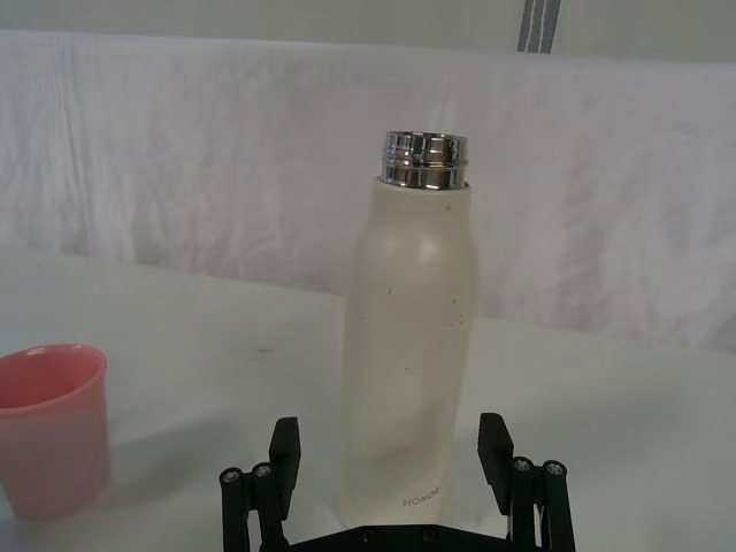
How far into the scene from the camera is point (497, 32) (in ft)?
2.322

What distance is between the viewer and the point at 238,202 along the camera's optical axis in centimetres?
65.0

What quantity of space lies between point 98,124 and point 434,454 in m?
0.694

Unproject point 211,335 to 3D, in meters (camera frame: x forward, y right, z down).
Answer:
(0.476, -0.169, 0.055)

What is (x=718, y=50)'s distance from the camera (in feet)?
2.146

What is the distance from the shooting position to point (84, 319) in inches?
19.29

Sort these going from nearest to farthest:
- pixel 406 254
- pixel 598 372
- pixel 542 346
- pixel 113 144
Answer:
pixel 406 254 → pixel 598 372 → pixel 542 346 → pixel 113 144

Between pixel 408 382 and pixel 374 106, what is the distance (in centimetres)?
46.1

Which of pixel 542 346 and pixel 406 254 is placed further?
pixel 542 346

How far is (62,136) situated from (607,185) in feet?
2.506

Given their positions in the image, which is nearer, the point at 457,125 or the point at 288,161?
the point at 457,125

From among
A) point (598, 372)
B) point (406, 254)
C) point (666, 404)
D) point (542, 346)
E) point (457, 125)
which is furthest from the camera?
point (457, 125)

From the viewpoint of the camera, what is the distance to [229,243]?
2.216 feet

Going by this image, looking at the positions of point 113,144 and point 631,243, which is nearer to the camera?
point 631,243

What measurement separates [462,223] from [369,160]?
0.436 m

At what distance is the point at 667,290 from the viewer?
0.558m

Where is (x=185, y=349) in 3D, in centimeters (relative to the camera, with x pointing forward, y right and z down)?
(44.6, -18.4, 6.5)

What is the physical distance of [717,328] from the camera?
22.00 inches

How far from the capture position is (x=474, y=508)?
0.284 metres

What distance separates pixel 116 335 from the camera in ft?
1.516

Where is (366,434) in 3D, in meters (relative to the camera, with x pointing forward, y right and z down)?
(0.201, -0.002, 0.067)

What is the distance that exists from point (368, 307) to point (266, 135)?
49.6 centimetres

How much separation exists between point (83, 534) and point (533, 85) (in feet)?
1.878
